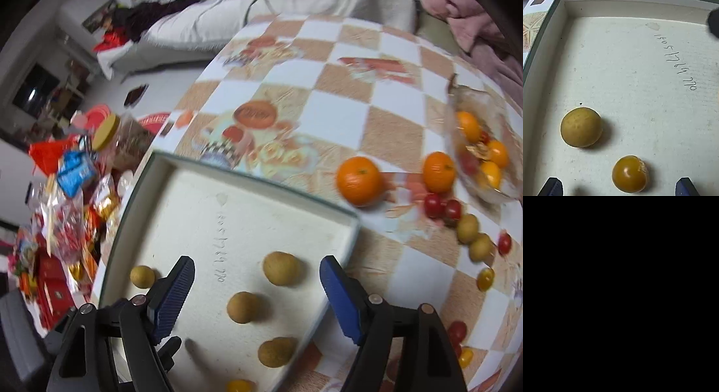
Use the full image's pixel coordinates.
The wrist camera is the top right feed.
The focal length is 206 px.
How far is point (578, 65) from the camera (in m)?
0.17
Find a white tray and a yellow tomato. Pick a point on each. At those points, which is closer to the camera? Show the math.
White tray: at (617, 33), depth ~ 17.6 cm
Yellow tomato: at (629, 173), depth ~ 11.5 cm
Depths: 11.5 < 17.6
Closer to the camera: yellow tomato
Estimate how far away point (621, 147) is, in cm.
14.0
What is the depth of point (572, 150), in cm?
14.2
